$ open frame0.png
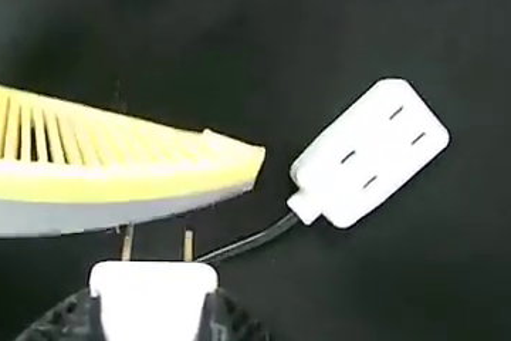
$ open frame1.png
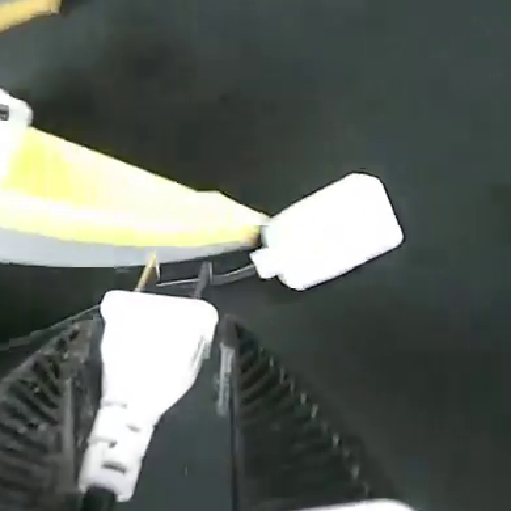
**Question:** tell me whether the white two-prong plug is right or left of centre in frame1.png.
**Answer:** left

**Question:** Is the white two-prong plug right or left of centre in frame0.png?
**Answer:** left

